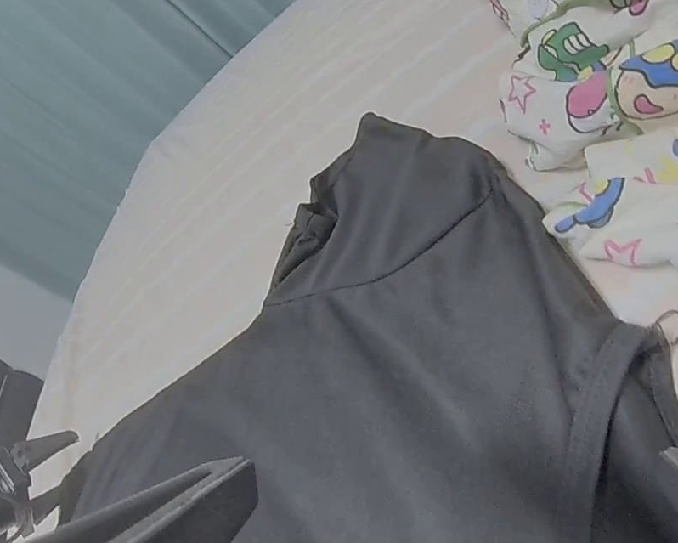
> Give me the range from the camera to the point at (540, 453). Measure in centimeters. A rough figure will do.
~14 cm
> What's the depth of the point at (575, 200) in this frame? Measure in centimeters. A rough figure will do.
~16 cm
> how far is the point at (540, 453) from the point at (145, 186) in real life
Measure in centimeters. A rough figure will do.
~105 cm
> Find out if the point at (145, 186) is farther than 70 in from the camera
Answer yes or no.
no
